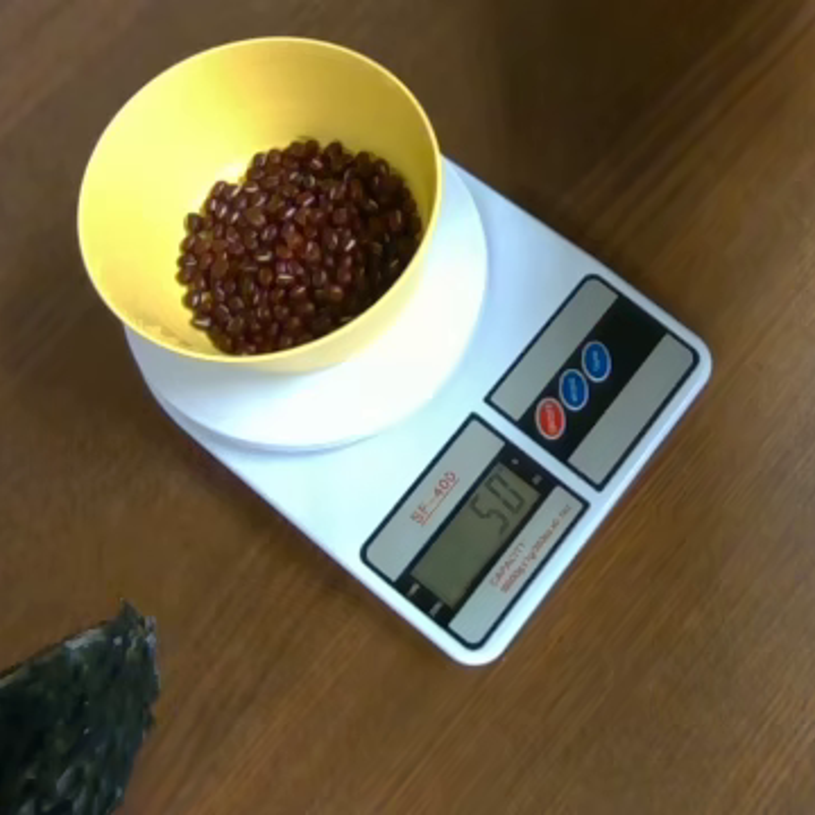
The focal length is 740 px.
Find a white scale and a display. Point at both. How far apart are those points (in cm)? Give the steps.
White scale: pixel (447, 453), depth ≈ 27.4 cm
Display: pixel (483, 528), depth ≈ 27.1 cm
Gap across the image ≈ 3.0 cm
Depth gap = 27.4 - 27.1 = 0.3 cm
Straight-line distance = √(gap across the image² + depth gap²) = √(3.0² + 0.3²) = 3.0 cm
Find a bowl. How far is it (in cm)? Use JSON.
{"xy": [256, 93], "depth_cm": 26.6}
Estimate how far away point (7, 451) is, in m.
0.307
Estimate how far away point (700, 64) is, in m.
0.344
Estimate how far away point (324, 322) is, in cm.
26.1
